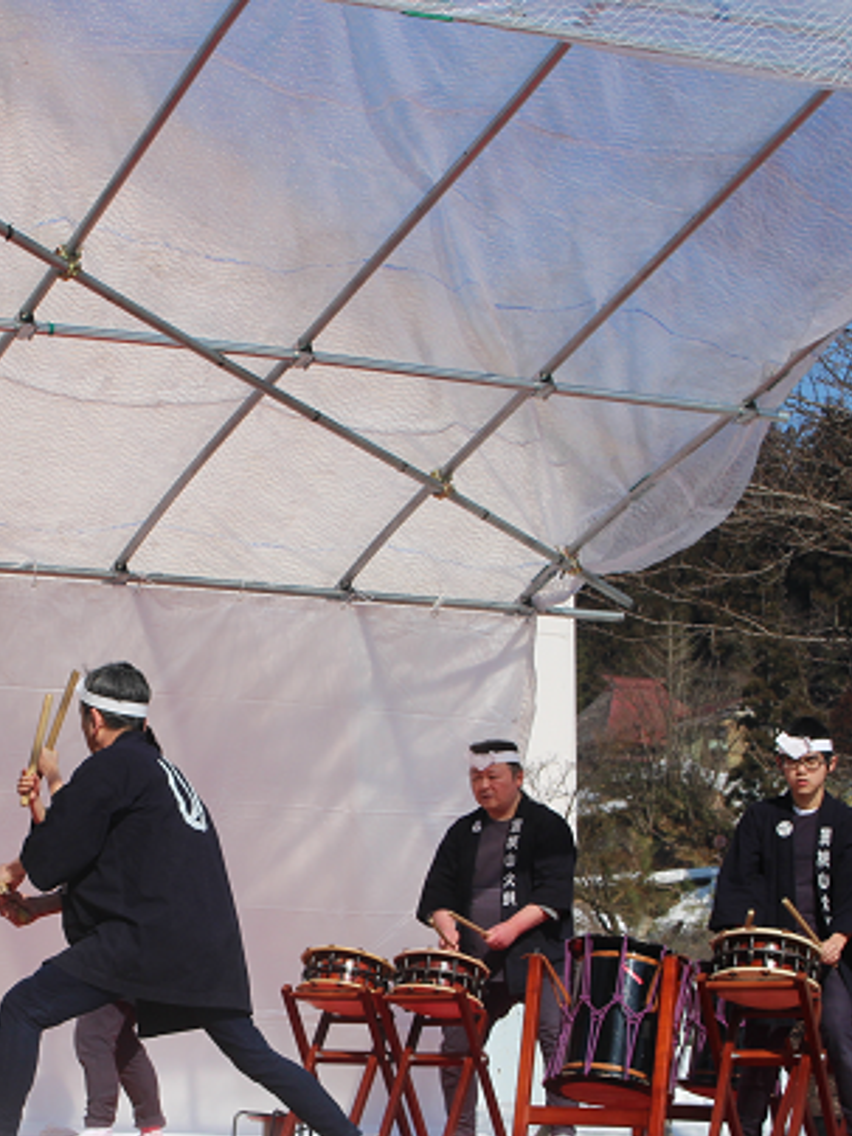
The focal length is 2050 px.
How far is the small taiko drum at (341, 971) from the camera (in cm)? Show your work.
Opposite edges: (301, 963), (393, 971)
Physical size: about 31.3 cm
Size in pixels = sqrt((393 - 301)^2 + (971 - 963)^2) = 92 px
Distance = focal length * physical size / size in pixels = 2050 * 31.3 / 92 = 697.4 cm
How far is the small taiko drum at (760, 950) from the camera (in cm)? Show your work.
Opposite edges: (711, 952), (818, 954)
Physical size: about 32.9 cm
Size in pixels = sqrt((818 - 711)^2 + (954 - 952)^2) = 107 px
Distance = focal length * physical size / size in pixels = 2050 * 32.9 / 107 = 630.3 cm
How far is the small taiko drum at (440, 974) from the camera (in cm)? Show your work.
Opposite edges: (393, 964), (488, 979)
Physical size: about 32.1 cm
Size in pixels = sqrt((488 - 393)^2 + (979 - 964)^2) = 96 px
Distance = focal length * physical size / size in pixels = 2050 * 32.1 / 96 = 685.5 cm
